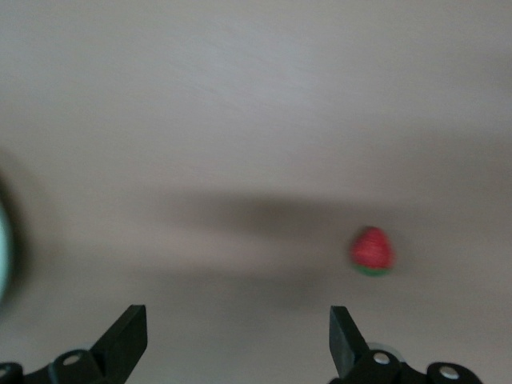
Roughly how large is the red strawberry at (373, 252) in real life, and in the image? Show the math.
Actual size: about 3.4 cm
Edge pixels: (358, 268), (387, 239)
Size in the image = sqrt((387 - 358)^2 + (268 - 239)^2) = 41 px
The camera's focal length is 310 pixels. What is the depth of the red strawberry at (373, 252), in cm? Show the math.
Depth = focal length * actual size / size in the image = 310 * 3.4 / 41 = 25.7 cm
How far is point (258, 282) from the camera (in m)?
0.270
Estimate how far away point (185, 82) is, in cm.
24.2
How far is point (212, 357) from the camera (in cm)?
28.5
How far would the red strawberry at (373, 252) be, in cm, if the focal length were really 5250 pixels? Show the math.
Depth = focal length * actual size / size in the image = 5250 * 3.4 / 41 = 435.4 cm
